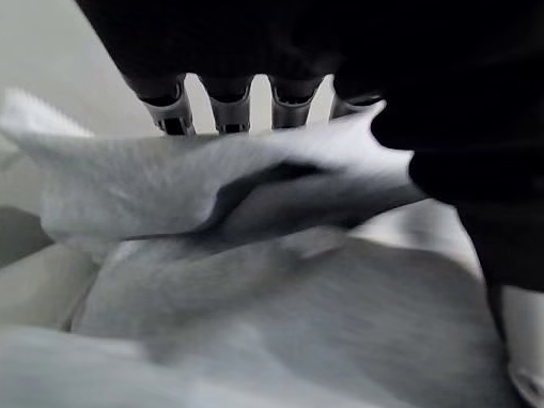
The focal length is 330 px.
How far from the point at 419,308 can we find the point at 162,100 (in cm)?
11.5

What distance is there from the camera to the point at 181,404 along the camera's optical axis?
8.8 centimetres

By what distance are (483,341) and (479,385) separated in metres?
0.01

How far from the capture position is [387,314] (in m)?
0.12

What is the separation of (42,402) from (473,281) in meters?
0.15

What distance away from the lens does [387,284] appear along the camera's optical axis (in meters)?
0.13

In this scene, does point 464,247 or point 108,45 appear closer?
point 108,45

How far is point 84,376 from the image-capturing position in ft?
0.31

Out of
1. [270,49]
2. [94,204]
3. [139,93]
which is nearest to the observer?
[270,49]

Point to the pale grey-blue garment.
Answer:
(223, 173)

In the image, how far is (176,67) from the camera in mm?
83

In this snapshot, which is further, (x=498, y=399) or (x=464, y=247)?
(x=464, y=247)

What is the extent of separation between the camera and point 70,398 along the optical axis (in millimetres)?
90

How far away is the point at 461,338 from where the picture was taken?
4.41 inches

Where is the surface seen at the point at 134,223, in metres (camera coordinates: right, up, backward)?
(-0.056, -0.008, -0.133)

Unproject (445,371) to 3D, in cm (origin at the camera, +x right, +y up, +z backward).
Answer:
(5.3, -5.2, -10.5)

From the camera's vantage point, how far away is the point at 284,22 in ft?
0.22

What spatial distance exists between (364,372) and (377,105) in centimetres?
9.6
